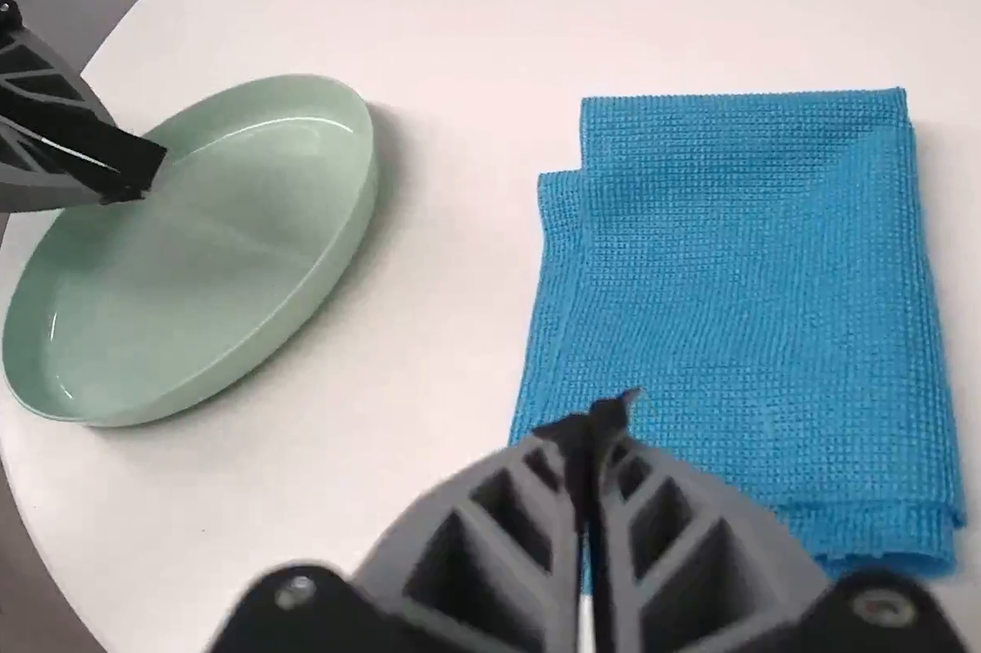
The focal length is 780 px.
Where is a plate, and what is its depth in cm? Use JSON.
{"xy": [225, 260], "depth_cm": 32.7}
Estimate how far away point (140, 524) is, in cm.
24.8
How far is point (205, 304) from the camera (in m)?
0.313
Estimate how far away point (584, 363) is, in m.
0.229
